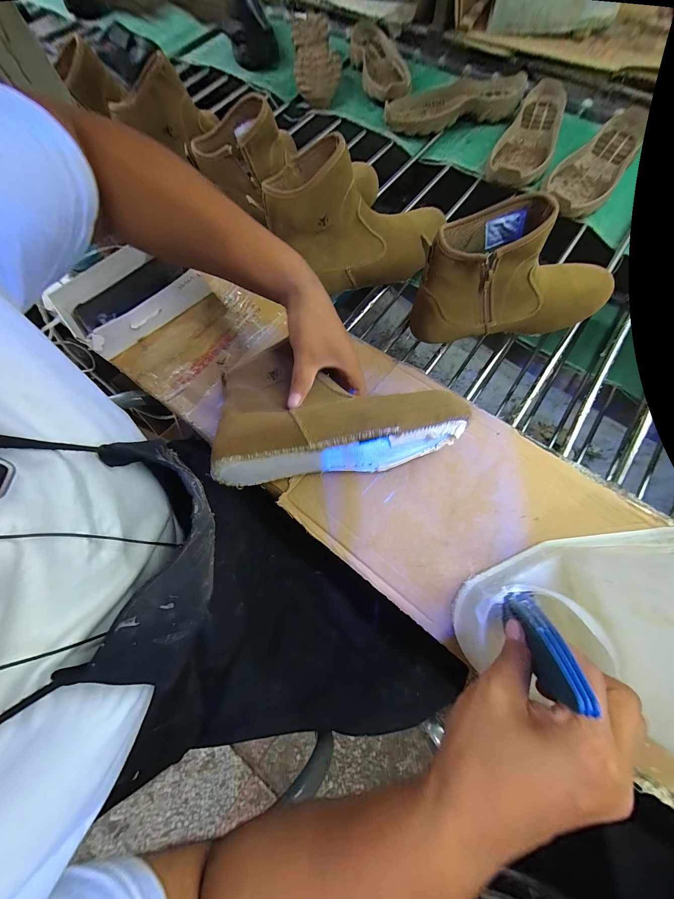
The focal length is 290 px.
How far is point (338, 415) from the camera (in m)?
0.265
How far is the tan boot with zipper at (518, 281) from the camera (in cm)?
36.3
